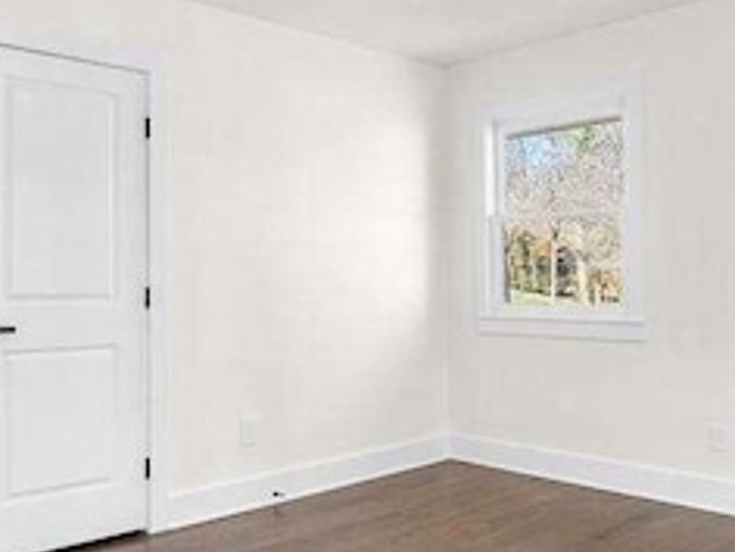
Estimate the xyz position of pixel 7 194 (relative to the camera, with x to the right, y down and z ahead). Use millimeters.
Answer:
(-1422, -320, 3488)

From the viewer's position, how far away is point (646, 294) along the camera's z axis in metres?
4.41

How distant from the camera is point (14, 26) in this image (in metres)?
3.49

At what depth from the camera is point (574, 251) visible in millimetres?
4821

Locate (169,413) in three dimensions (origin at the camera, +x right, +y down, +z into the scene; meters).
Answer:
(-0.90, 0.62, 3.99)

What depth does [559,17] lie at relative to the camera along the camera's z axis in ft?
14.5

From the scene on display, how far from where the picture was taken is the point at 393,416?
16.6 feet

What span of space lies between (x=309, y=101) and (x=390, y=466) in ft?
6.80

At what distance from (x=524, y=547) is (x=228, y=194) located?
6.92ft

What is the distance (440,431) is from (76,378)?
241 cm

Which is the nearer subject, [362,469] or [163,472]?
[163,472]

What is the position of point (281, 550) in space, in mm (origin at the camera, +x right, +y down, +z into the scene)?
(-354, 1137, 3630)

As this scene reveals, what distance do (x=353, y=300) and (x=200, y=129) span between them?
4.23 feet

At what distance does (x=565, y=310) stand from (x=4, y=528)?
298cm

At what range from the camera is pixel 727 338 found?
4110 millimetres

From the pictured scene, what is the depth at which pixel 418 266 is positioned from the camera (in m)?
5.24

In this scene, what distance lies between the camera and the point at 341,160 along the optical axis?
4.78 metres

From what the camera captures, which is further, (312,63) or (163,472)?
(312,63)

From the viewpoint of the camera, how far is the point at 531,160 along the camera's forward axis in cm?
505

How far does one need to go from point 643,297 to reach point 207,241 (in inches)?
86.3

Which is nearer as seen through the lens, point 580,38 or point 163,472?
point 163,472
